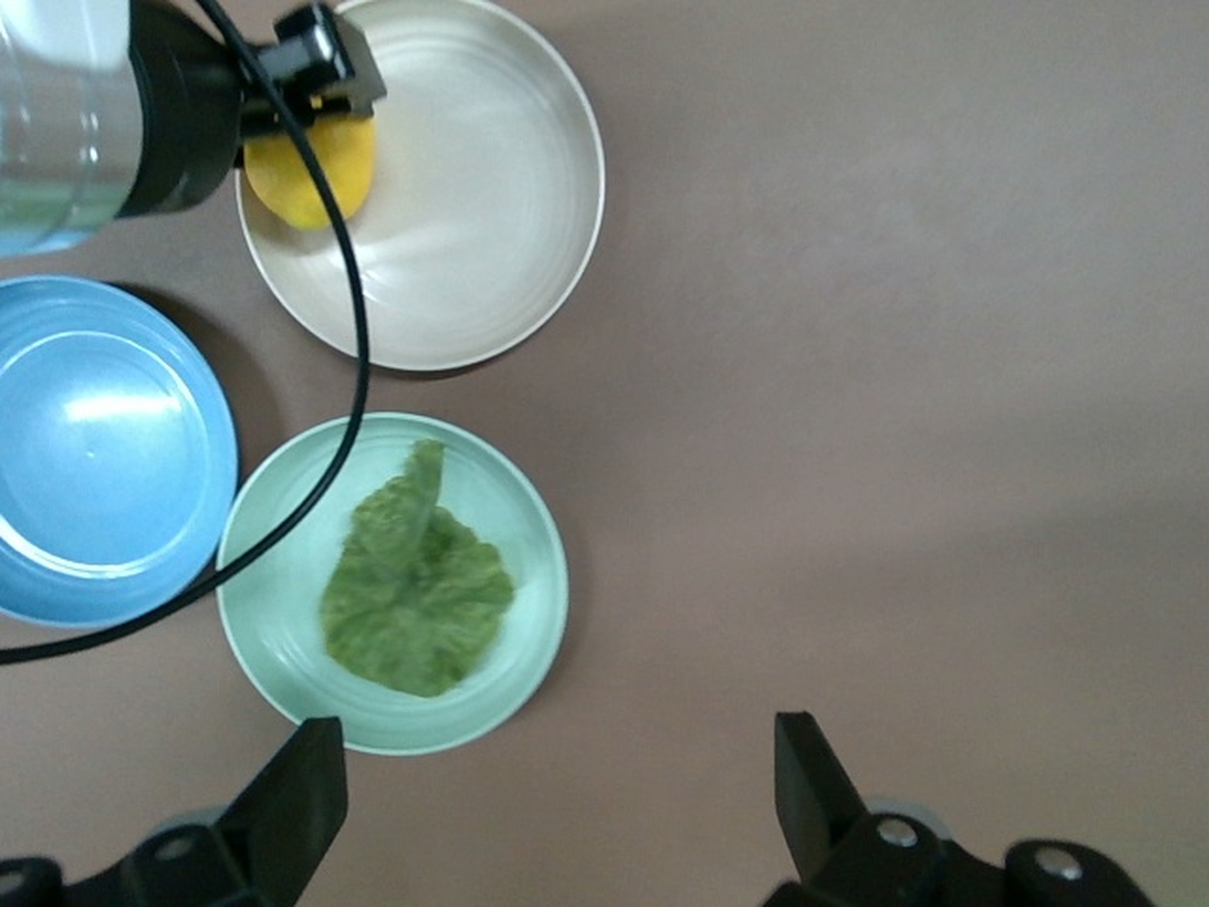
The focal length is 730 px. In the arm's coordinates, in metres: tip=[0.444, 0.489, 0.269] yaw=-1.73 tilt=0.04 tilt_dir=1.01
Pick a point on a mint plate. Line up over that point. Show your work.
Mint plate: at (531, 530)
Spot straight below the gripper: (604, 514)
Error right in the picture ≈ -0.040 m
Error up in the picture ≈ -0.005 m
Picture right, in the arm's axes = (cos(yaw), sin(yaw)) = (cos(-1.73), sin(-1.73)) = (-0.159, -0.987)
Picture up, in the arm's axes = (-sin(yaw), cos(yaw)) = (0.987, -0.159)
Move = error right · picture right + error up · picture up = -0.040 · (-0.159, -0.987) + (-0.005) · (0.987, -0.159) = (0.001, 0.040) m
Target = tip + move = (0.444, 0.489) + (0.001, 0.040) = (0.445, 0.529) m
Distance to move = √(0.001² + 0.040²) = 0.040 m
Lined up already (within 0.02 m)? 0.040 ≥ 0.02, so no
